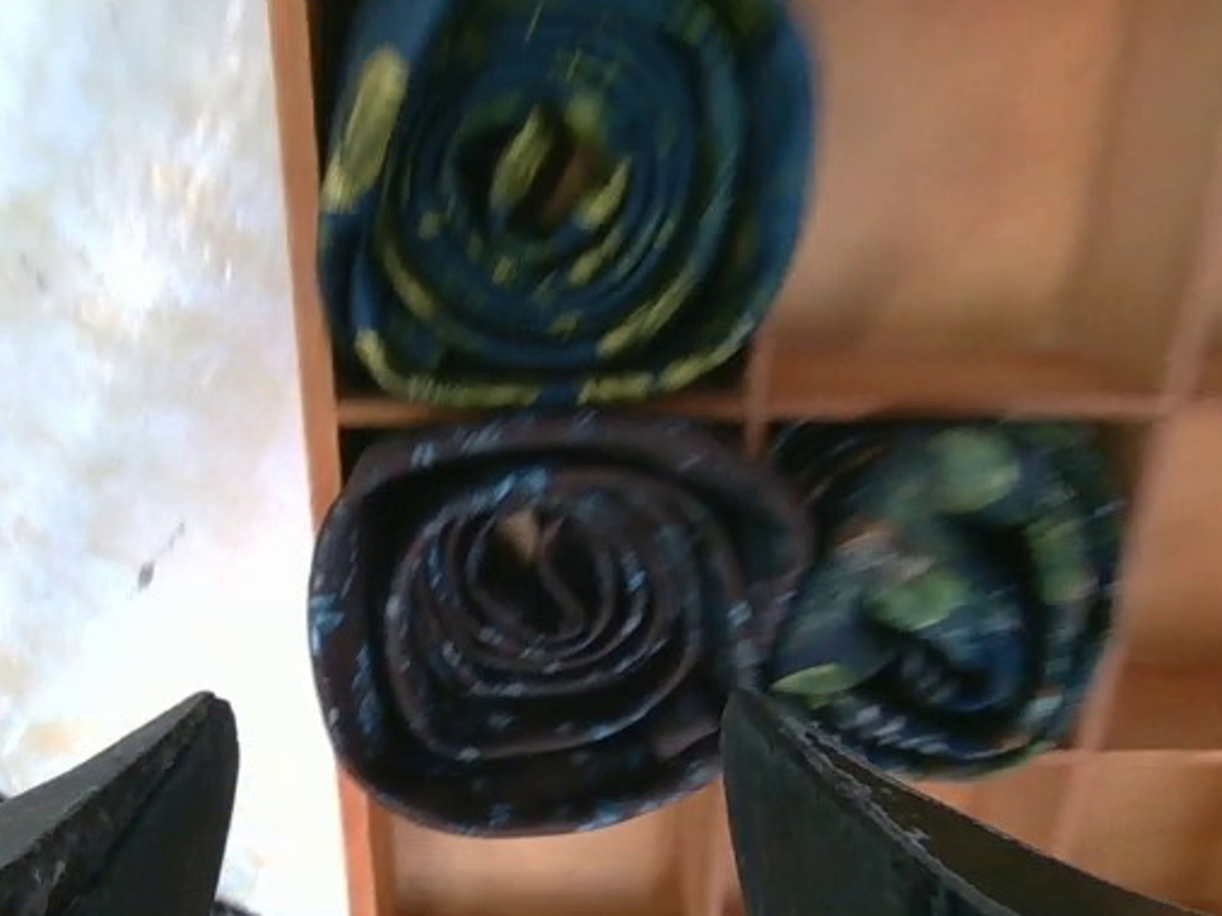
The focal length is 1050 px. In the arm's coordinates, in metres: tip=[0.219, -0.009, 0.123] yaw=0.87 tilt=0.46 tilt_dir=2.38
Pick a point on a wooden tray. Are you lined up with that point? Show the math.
Wooden tray: at (1170, 225)
Going straight down, the gripper lands at: (474, 534)
Offset right in the picture ≈ 0.137 m
Offset up in the picture ≈ 0.061 m
Picture right, in the arm's axes = (cos(yaw), sin(yaw)) = (cos(0.87), sin(0.87)) = (0.645, 0.764)
Picture up, in the arm's axes = (-sin(yaw), cos(yaw)) = (-0.764, 0.645)
Move = offset right × picture right + offset up × picture up = 0.137 × (0.645, 0.764) + 0.061 × (-0.764, 0.645) = (0.042, 0.144) m
Target = tip + move = (0.219, -0.009) + (0.042, 0.144) = (0.261, 0.135) m
Distance to move = √(0.042² + 0.144²) = 0.150 m
Lined up (within 0.02 m)? 0.150 ≥ 0.02, so no
